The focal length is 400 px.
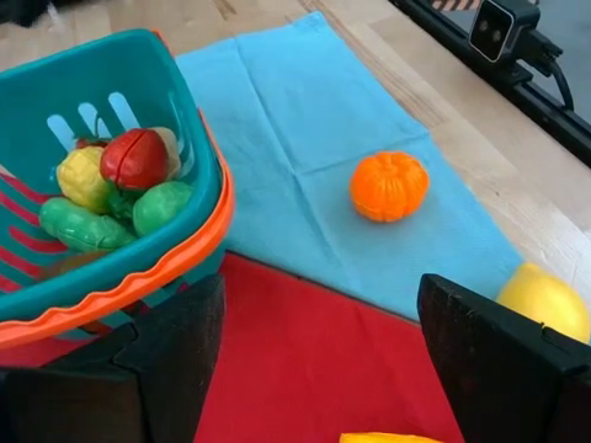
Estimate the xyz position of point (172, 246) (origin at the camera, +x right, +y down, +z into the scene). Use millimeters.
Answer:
(-60, 12, 192)

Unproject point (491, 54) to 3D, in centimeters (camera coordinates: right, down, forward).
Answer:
(17.7, -15.0, 36.2)

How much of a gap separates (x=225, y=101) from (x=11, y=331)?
28.3 centimetres

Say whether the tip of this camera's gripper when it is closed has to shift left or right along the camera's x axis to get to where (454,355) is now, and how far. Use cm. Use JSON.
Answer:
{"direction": "right", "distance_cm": 2.6}

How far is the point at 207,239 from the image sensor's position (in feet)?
0.642

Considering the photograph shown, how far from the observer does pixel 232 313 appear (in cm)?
25.7

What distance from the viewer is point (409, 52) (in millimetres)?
415

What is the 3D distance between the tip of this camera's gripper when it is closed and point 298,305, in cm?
14.7

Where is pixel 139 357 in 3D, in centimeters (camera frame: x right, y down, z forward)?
(-2.4, 2.1, 6.0)

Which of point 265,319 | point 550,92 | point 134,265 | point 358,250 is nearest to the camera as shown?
point 134,265

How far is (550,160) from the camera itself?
0.311 m

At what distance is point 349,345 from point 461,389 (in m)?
0.155

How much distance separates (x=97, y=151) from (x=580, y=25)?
7.505ft

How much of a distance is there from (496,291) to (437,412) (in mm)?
85

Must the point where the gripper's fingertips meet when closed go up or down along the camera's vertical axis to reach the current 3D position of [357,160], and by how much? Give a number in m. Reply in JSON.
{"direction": "up", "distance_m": 0.070}

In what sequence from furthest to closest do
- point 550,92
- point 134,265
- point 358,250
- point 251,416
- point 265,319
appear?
point 550,92
point 358,250
point 265,319
point 251,416
point 134,265

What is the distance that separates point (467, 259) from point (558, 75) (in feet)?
0.601

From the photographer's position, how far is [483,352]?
0.076 metres

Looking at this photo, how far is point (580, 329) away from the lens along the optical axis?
19.5cm

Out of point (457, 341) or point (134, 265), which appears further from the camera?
point (134, 265)

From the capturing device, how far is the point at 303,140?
0.348 m

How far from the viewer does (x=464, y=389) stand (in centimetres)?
8.3

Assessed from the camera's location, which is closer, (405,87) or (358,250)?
(358,250)

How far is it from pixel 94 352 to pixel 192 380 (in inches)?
0.96

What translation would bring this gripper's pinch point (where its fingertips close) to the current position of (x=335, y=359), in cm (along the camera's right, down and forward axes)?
(1.5, 6.0, 12.1)

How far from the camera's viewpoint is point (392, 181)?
0.863 feet

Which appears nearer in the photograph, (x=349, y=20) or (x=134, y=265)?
(x=134, y=265)
